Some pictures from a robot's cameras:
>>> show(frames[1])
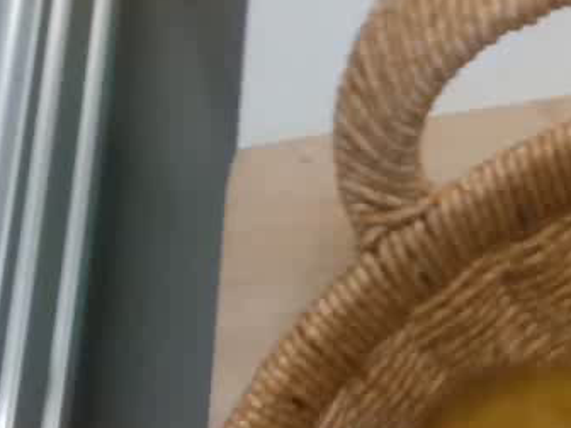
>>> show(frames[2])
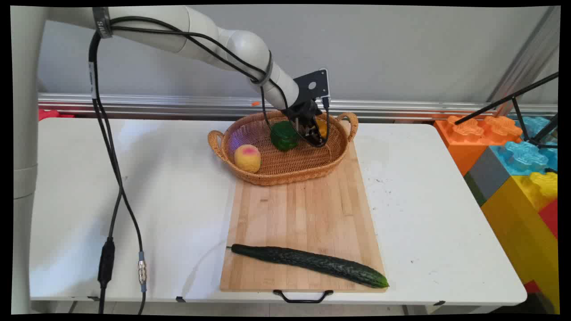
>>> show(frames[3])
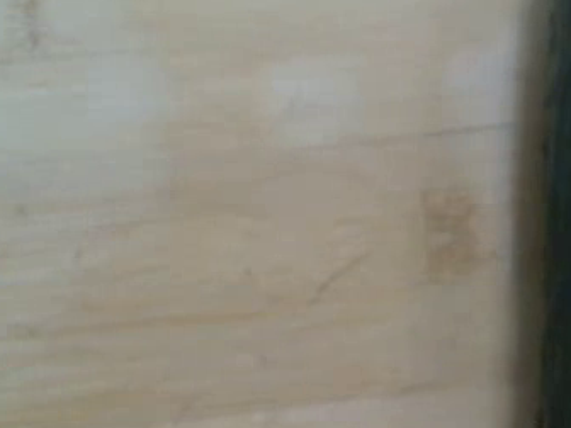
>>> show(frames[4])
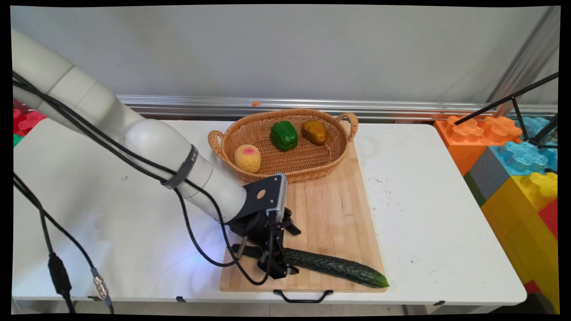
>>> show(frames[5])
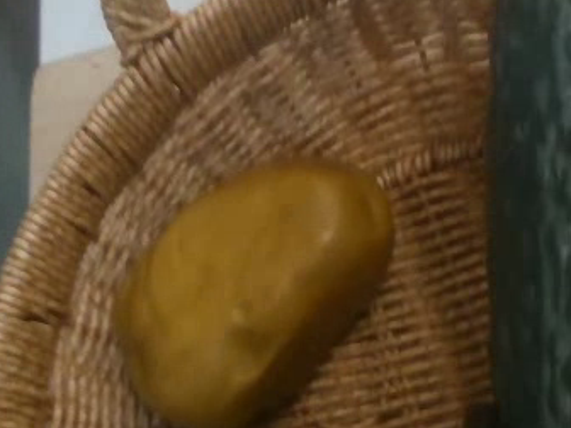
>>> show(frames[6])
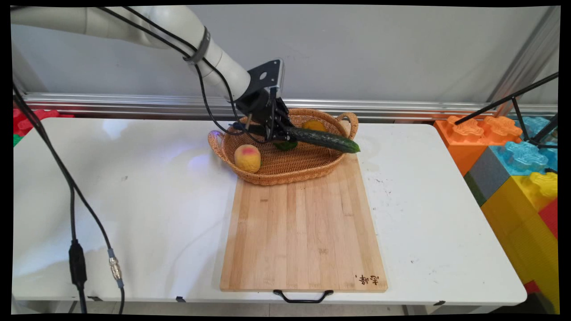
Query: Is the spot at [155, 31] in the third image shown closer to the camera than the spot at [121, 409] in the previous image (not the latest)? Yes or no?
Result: Yes
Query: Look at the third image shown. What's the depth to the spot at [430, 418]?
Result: 21.2 cm
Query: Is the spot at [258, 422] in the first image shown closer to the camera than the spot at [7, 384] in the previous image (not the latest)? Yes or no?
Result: Yes
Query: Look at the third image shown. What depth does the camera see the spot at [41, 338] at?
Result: 22.8 cm
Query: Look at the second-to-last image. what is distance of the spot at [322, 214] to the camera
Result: 29.6 cm
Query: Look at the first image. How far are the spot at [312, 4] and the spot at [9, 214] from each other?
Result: 13.6 cm
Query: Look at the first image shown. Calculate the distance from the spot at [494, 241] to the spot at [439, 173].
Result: 7.4 cm
